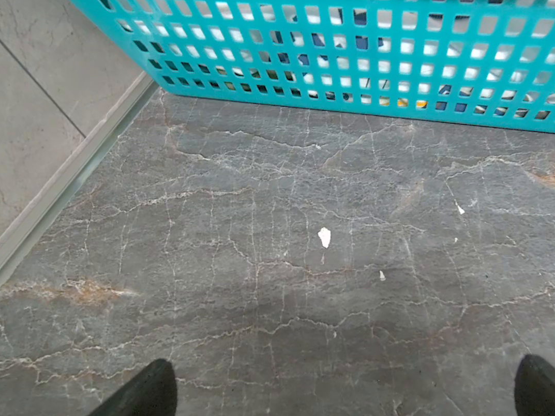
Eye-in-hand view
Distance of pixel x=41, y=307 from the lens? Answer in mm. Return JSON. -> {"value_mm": 201}
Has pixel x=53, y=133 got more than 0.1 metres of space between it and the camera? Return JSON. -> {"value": true}
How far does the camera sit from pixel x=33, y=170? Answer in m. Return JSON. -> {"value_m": 0.271}
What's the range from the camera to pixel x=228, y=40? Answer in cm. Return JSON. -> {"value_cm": 19.2}
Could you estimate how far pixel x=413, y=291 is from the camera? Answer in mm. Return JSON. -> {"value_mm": 155}
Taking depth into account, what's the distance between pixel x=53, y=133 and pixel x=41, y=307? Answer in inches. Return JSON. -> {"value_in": 5.1}
